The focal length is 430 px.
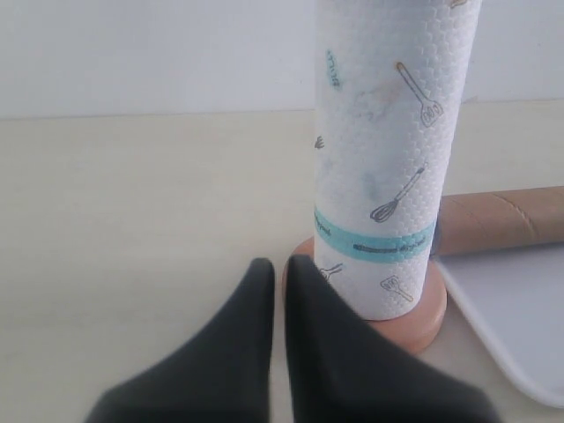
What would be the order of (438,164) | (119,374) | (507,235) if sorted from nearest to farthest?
(438,164) < (119,374) < (507,235)

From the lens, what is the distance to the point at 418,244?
0.811ft

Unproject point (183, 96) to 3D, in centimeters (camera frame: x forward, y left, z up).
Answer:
(66.3, 14.7, 14.6)

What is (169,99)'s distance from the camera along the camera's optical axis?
66.4 centimetres

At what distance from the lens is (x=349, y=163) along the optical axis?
0.22 m

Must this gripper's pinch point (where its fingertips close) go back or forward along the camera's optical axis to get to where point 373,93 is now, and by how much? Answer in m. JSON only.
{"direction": "forward", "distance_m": 0.071}

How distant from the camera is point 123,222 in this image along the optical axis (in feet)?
1.47

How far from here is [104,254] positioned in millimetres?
407

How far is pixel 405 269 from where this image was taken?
25.7cm

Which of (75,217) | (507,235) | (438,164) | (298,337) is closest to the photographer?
(298,337)

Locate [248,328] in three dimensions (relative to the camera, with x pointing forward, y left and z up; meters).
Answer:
(0.079, 0.006, -0.025)

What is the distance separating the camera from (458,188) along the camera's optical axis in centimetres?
49.2

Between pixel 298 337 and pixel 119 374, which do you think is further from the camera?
pixel 119 374

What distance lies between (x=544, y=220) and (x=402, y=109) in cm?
25.1

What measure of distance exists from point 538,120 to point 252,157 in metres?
0.43

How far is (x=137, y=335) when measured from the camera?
0.33 m

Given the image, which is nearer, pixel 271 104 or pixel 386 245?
pixel 386 245

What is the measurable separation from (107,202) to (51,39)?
0.28 m

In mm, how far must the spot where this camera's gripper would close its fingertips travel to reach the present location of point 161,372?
60

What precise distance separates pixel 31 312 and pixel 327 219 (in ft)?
0.85

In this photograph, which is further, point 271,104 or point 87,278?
point 271,104

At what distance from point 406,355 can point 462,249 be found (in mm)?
326

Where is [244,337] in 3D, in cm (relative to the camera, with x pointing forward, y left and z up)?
(7.6, 0.6, -2.5)

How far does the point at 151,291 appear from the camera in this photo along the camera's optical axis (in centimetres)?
36.7

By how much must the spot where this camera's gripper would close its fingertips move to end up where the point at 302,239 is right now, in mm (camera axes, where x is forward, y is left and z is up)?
(302, -20, -14)

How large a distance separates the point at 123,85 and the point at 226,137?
0.18 meters

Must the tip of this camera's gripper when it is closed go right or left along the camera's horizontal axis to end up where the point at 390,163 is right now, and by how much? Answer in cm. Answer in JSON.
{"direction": "right", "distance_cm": 5.2}
